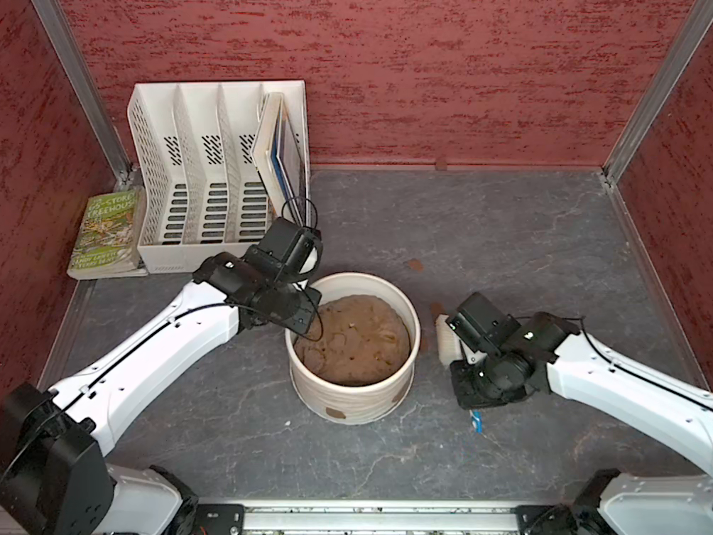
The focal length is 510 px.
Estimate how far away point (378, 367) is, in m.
0.807
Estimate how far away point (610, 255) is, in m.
1.085
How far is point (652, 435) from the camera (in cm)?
50.2
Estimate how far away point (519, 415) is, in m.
0.872
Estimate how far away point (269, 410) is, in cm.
87.4
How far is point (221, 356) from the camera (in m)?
0.936
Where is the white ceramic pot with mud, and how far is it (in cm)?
(353, 363), 80.8 cm
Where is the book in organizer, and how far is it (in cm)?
(278, 156), 91.0 cm
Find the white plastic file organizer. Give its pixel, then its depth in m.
(199, 192), 1.176 m
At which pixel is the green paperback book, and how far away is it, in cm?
(108, 244), 104.4 cm
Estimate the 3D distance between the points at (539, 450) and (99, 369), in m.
0.698
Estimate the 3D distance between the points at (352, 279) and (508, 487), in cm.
40.4
